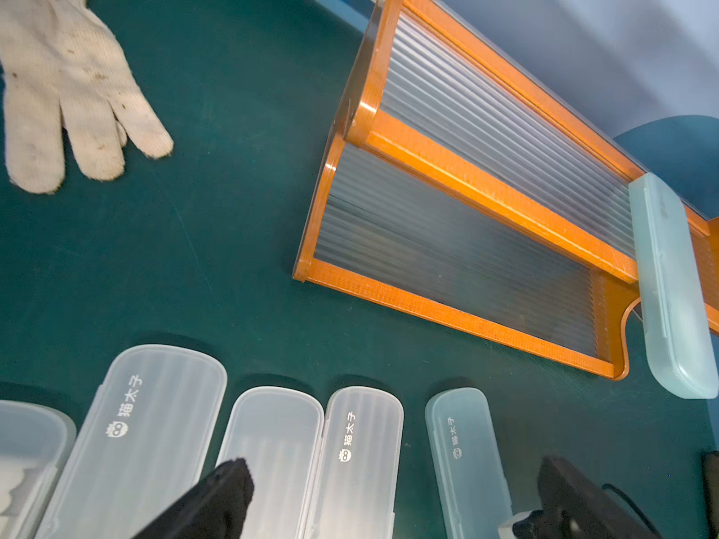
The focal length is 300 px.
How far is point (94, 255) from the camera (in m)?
0.23
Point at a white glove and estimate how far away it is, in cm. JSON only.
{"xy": [62, 93], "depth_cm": 23.4}
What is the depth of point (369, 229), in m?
0.33
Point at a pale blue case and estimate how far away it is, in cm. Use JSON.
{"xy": [674, 289], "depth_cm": 26.5}
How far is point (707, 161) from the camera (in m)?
0.52
